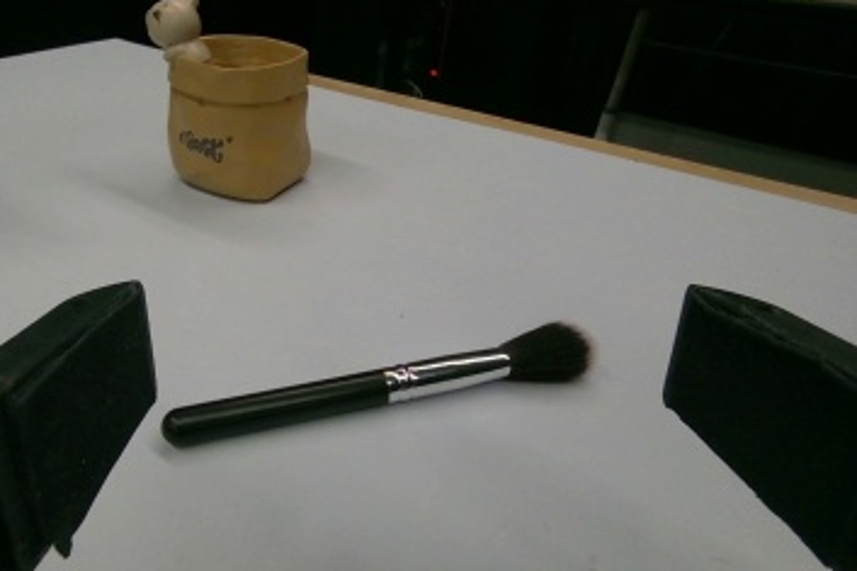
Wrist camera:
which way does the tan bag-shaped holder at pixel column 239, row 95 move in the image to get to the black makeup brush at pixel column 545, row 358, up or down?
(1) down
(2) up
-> 1
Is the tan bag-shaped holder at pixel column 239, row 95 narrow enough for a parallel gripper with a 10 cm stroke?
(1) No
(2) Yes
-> 2
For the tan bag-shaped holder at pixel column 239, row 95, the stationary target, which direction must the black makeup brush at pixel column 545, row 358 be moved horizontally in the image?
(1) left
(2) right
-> 1
